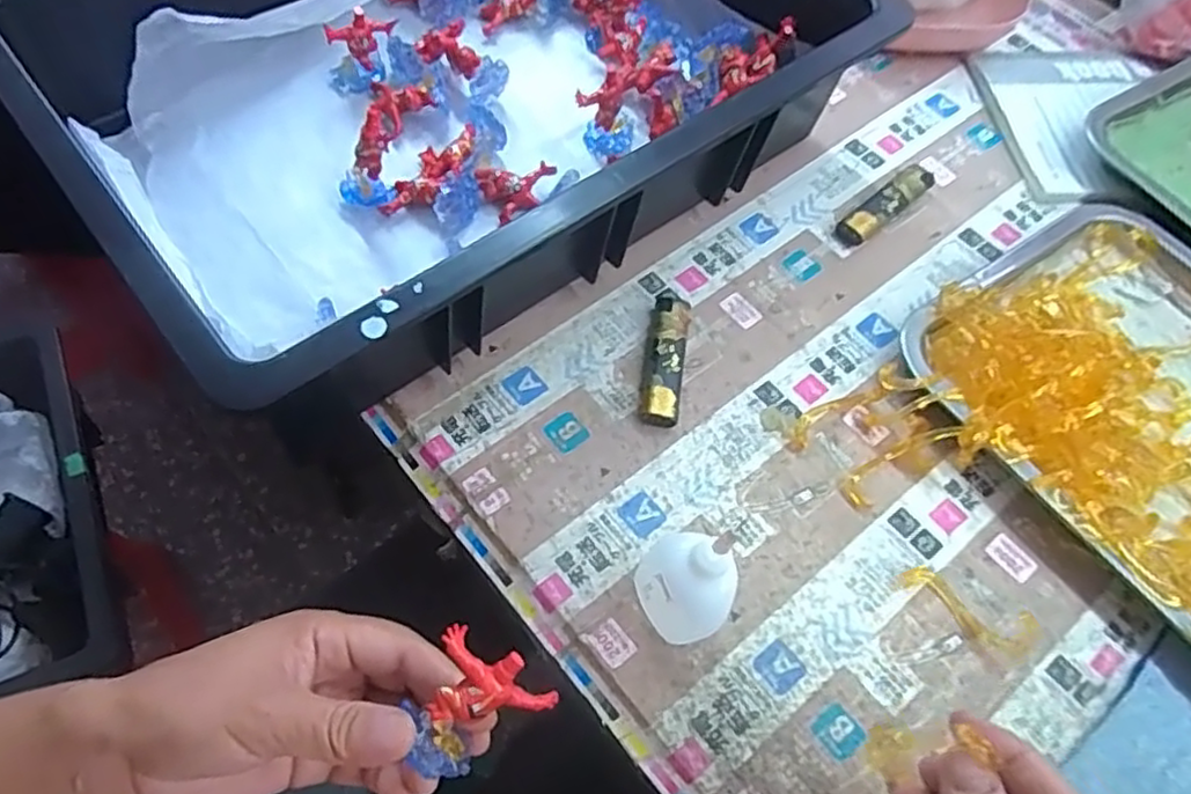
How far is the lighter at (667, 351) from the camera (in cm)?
42.7
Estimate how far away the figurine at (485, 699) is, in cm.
29.7
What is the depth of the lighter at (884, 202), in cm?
48.5
